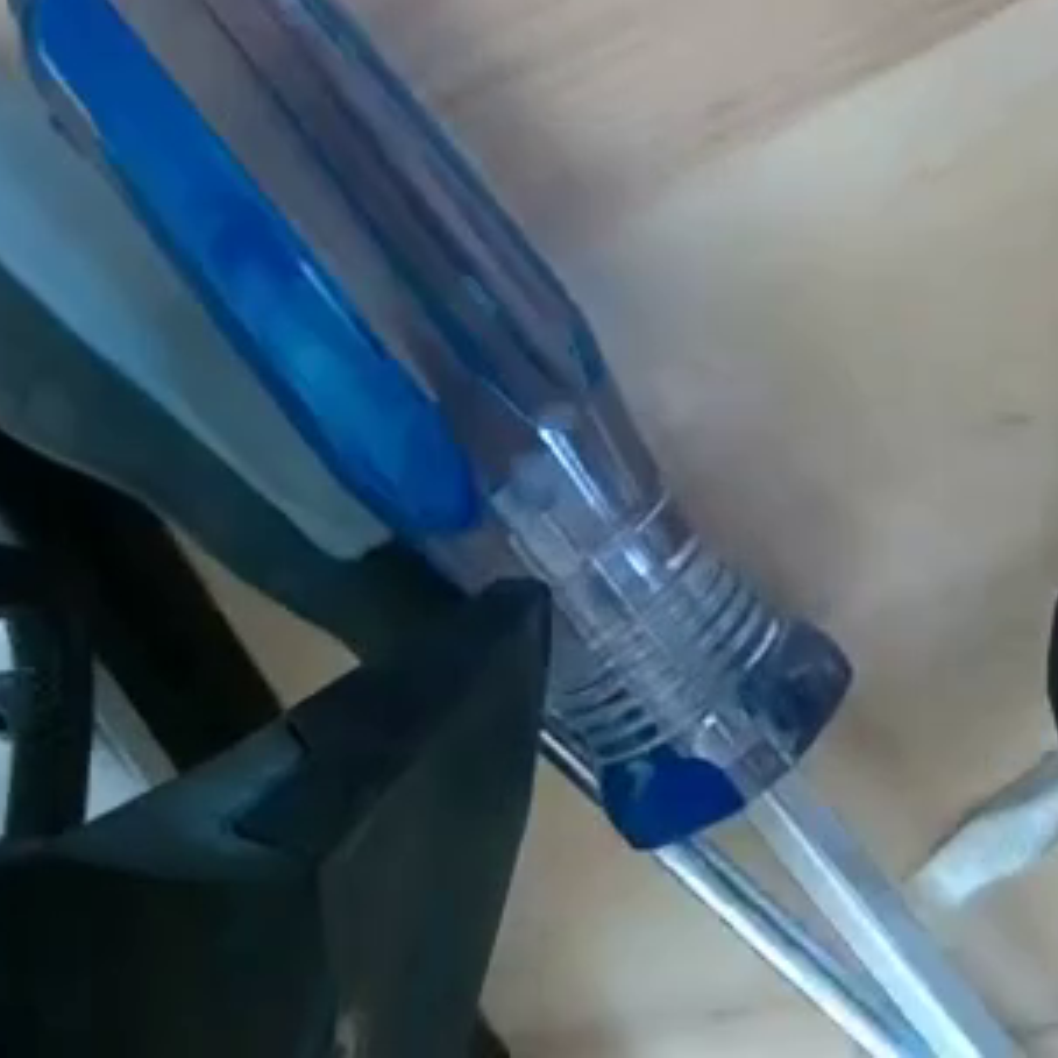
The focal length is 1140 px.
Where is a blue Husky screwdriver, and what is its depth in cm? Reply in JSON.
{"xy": [326, 221], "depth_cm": 9.9}
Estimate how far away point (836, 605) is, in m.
0.123
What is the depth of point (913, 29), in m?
0.102
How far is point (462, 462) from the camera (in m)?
0.103
